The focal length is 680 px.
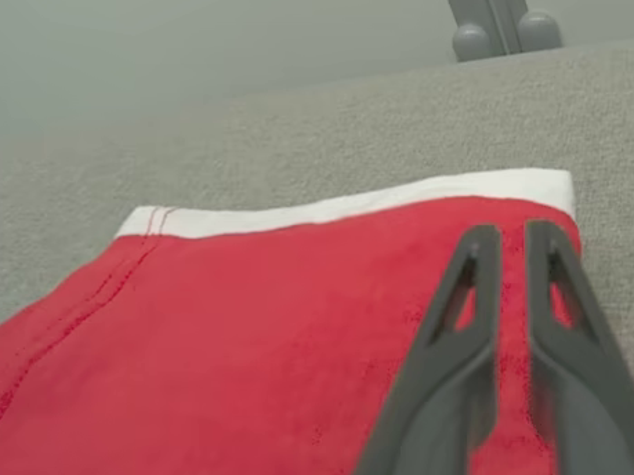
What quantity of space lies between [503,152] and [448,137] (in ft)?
0.108

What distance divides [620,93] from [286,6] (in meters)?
0.510

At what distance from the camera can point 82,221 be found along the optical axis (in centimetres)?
38.0

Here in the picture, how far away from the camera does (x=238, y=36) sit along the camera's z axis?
2.553 feet

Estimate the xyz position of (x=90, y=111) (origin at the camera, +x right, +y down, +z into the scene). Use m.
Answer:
(-0.280, -0.164, 0.955)

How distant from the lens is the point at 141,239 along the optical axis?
249 millimetres

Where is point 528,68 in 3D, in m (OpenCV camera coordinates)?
(0.107, -0.086, 0.330)

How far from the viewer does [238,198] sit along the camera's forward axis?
330mm

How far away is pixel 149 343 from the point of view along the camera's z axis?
0.211m

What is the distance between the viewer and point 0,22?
0.895m

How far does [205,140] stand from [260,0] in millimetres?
386

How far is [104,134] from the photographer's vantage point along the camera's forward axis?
0.466 meters

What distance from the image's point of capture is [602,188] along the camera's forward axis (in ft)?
0.754

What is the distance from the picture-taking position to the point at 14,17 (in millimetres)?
879

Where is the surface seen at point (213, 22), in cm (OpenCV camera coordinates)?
(-10.8, -23.5, 77.6)

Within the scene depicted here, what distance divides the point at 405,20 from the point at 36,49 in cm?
47.6

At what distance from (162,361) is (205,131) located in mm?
224
